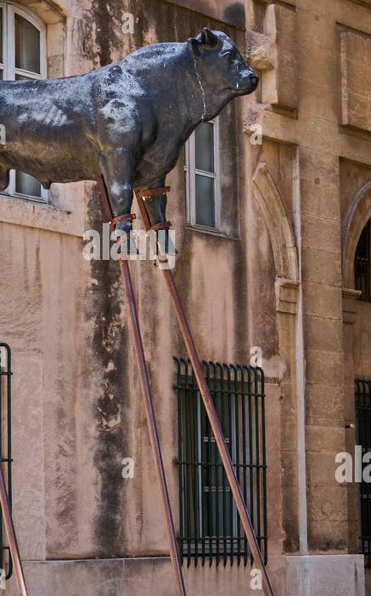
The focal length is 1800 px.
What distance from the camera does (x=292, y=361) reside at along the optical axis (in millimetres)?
16214

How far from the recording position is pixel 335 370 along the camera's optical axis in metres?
16.7

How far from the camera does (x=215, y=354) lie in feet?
50.0

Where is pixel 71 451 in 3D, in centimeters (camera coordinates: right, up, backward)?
(-85, -115, -1340)

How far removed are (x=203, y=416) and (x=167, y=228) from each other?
574 centimetres

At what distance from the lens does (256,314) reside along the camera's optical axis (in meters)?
15.8

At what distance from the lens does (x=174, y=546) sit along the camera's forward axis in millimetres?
8956

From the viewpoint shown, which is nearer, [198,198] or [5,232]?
[5,232]

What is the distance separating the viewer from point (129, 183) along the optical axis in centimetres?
922

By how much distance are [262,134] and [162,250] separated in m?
6.71

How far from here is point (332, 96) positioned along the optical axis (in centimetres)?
1704

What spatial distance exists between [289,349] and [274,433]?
802mm

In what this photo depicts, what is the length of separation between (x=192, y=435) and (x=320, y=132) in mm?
3458

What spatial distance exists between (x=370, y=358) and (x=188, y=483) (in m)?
4.14

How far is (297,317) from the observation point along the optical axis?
16.3 metres

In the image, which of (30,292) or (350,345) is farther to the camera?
(350,345)

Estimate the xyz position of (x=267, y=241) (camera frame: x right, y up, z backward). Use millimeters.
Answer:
(738, 505, -16122)

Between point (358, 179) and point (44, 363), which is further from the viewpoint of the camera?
point (358, 179)

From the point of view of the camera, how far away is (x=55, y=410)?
43.5ft

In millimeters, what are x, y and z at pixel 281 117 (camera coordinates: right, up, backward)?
(867, 1628, -16244)

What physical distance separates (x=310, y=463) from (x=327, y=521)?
572mm
